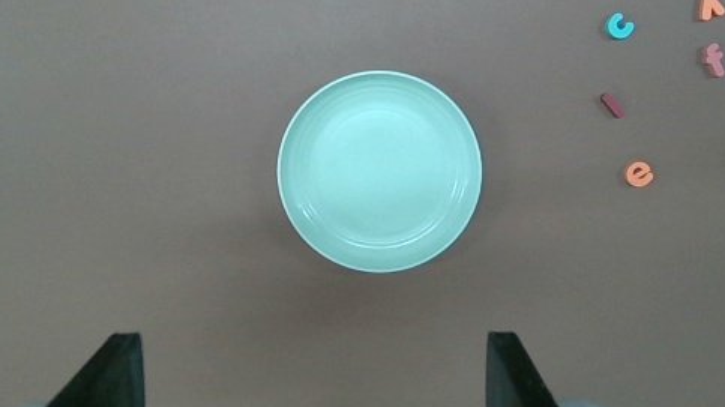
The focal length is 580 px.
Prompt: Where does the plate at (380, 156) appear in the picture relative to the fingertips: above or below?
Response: In the picture, the plate at (380, 156) is above the fingertips.

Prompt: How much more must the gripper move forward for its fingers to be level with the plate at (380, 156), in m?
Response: 0.418 meters along the approach axis.

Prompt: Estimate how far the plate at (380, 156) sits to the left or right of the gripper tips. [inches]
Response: I'd say 1.5 inches right.

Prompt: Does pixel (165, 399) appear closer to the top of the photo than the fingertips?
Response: No.

